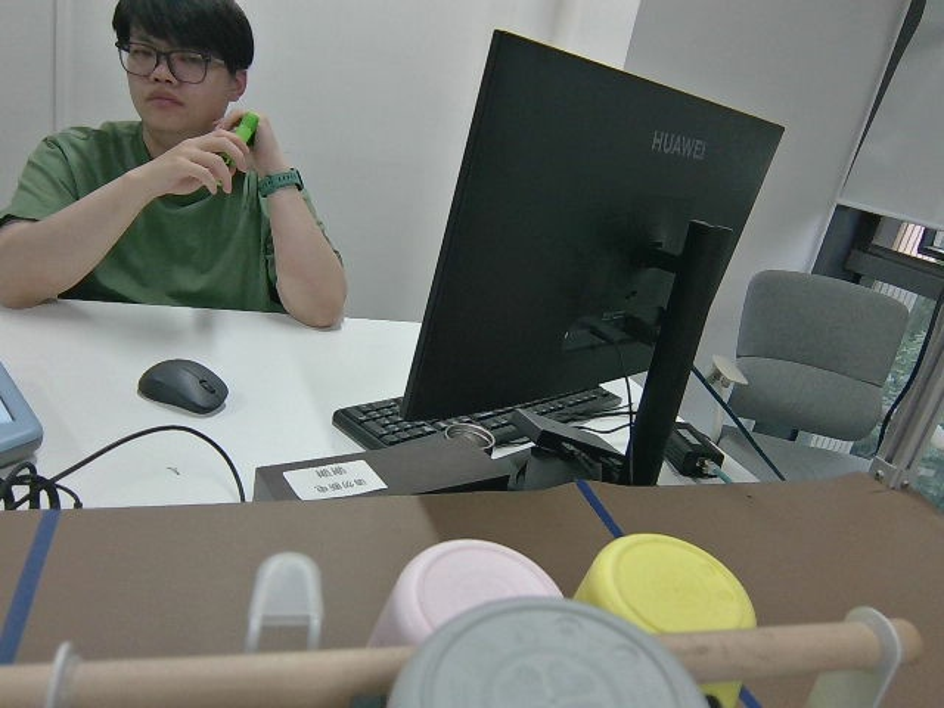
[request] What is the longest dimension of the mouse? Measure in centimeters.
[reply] I make the mouse about 9.8cm.
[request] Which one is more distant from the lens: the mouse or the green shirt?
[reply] The green shirt is deeper.
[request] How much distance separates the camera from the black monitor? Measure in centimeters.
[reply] About 61.3cm from the camera.
